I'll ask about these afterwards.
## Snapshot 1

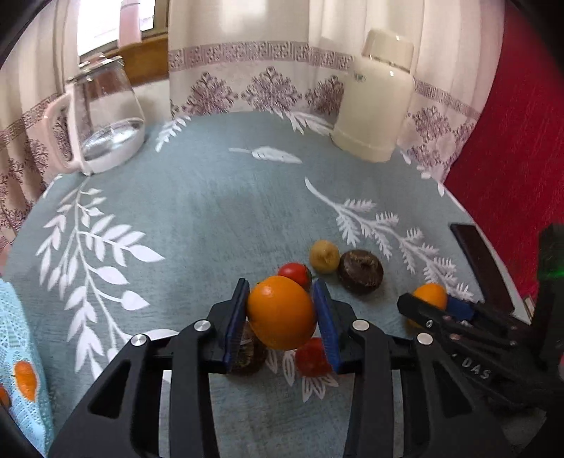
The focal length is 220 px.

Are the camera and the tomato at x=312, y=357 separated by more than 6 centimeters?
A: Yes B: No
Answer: A
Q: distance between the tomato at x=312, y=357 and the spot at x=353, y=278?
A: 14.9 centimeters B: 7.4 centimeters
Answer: B
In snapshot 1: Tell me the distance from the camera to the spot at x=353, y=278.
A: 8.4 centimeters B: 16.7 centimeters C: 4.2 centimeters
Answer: B
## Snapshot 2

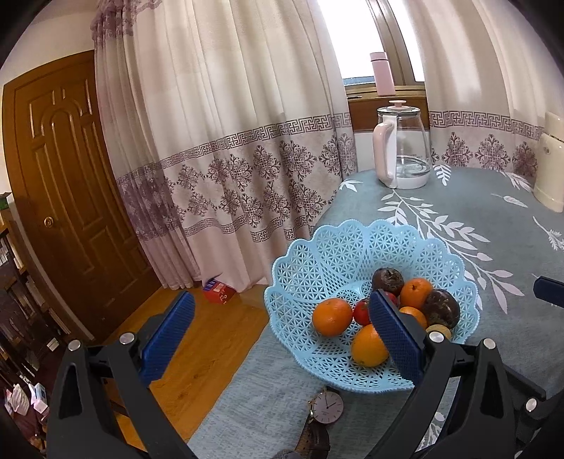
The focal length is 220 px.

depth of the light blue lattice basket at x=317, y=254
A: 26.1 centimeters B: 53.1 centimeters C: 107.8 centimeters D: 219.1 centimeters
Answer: A
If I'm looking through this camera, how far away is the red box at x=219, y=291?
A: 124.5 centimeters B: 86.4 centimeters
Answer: A
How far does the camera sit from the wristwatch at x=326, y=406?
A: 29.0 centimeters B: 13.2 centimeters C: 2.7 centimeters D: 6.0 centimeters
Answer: B
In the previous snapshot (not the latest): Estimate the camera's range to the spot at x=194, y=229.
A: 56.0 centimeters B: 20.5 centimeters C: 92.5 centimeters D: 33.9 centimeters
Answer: B
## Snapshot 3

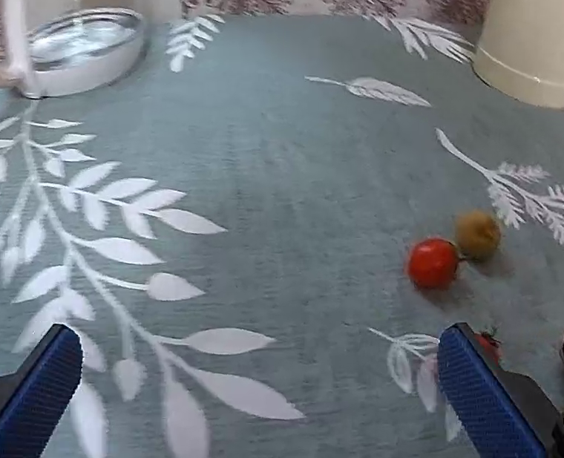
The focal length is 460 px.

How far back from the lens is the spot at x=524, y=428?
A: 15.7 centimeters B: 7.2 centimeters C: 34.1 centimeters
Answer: B
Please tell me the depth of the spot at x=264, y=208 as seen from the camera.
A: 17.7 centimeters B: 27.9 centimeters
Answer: B
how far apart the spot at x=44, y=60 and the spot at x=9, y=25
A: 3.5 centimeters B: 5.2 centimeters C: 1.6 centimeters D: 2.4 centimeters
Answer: B
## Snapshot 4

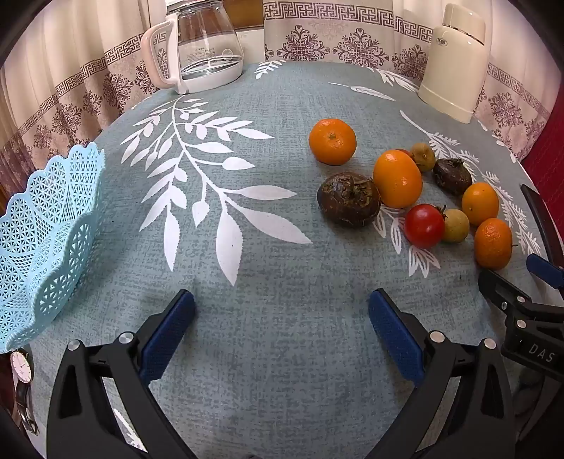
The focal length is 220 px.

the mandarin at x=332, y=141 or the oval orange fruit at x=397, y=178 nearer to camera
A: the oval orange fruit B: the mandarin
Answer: A
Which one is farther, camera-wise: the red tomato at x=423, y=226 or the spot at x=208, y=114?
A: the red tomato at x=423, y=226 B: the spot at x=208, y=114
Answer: B
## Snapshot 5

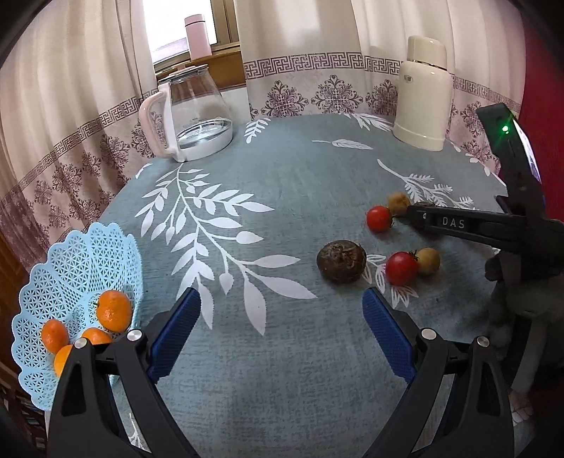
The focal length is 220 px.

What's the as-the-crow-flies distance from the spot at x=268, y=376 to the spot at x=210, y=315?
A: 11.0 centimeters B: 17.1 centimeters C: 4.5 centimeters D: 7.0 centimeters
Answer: D
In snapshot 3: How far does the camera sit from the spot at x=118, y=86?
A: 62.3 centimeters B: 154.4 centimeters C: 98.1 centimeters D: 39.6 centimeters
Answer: D
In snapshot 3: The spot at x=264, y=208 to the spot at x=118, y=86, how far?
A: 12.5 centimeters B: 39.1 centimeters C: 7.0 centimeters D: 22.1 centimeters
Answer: D
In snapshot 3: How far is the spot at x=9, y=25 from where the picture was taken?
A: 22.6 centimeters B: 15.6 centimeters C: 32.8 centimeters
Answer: C
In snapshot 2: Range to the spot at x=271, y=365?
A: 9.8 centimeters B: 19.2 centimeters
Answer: B
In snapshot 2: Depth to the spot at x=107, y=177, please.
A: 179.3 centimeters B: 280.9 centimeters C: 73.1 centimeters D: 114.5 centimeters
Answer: D
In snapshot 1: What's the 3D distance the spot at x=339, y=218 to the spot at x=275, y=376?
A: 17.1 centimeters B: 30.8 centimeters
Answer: A
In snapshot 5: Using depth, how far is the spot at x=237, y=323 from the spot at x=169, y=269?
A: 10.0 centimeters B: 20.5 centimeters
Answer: A
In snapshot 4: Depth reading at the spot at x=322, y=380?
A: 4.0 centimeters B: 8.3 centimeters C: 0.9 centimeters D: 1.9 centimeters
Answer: B
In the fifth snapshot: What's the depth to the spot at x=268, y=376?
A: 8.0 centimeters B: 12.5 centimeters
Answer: B
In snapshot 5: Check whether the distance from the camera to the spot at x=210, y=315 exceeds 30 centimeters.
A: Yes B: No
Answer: B
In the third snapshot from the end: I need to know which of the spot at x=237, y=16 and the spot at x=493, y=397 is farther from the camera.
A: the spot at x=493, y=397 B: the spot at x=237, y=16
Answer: B
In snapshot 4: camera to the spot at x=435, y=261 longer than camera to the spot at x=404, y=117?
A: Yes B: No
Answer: B
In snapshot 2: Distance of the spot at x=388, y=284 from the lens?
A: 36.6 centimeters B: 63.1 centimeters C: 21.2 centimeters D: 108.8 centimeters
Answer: C
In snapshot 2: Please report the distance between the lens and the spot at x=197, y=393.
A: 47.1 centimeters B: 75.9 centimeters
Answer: B
